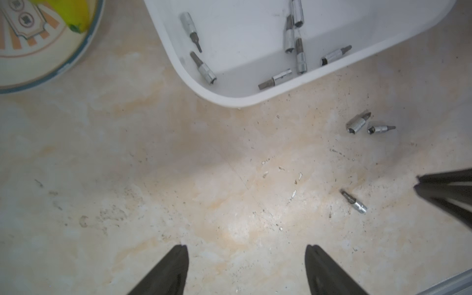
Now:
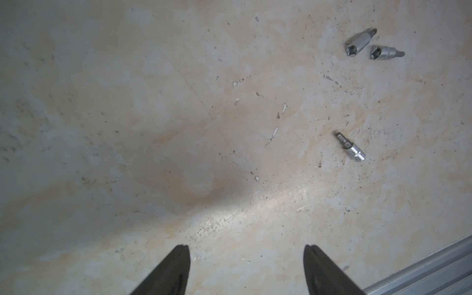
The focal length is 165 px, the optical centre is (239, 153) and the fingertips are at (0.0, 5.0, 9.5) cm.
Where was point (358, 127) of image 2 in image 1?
[360, 184]
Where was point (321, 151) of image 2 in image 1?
[330, 205]
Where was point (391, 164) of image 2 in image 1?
[391, 211]
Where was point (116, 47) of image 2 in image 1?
[184, 148]
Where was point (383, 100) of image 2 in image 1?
[380, 162]
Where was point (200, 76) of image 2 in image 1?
[239, 160]
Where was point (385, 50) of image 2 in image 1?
[378, 128]
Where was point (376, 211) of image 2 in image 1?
[380, 250]
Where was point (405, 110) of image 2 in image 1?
[400, 168]
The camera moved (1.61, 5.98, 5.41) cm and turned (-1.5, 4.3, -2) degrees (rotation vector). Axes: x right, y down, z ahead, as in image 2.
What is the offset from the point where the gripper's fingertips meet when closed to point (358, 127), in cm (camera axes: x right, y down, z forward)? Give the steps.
Same point in image 1: (360, 184)
Lens distortion: small, but non-square pixels can throw off triangulation
Depth ≈ 16.0 cm
Right of the camera = (x − centre x) × depth ÷ focal length = (358 − 239) × 16.0 ÷ 165 = 11.5 cm
Down from the camera = (y − centre y) × depth ÷ focal length = (127 − 153) × 16.0 ÷ 165 = -2.5 cm
Offset = (right, down, depth) − fingertips = (11.5, -2.5, 16.0) − (0.0, 5.0, 9.5) = (11.5, -7.5, 6.5) cm
Between the fingers? no
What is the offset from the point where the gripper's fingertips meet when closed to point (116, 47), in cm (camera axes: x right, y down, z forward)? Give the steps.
Same point in image 1: (184, 148)
Lens distortion: small
Corrected for the turn = (184, 148) rotated by (1.5, -4.3, 2) degrees = (170, 141)
Shift in y = 141 − 47 = 94 px
Pixels from centre = 141 − 153 = -12 px
Depth = (focal length × move down − pixels from centre × move ahead) ÷ shift = (165 × 5.98 − (-12) × 5.41) ÷ 94 = (986.7 − (-64.92)) ÷ 94 = 1051.62 ÷ 94 = 11.2 cm
Right of the camera ≈ -8.4 cm
Down from the camera ≈ -6.7 cm
Offset = (right, down, depth) − fingertips = (-8.4, -6.7, 11.2) − (0.0, 5.0, 9.5) = (-8.4, -11.7, 1.7) cm
Between the fingers? no
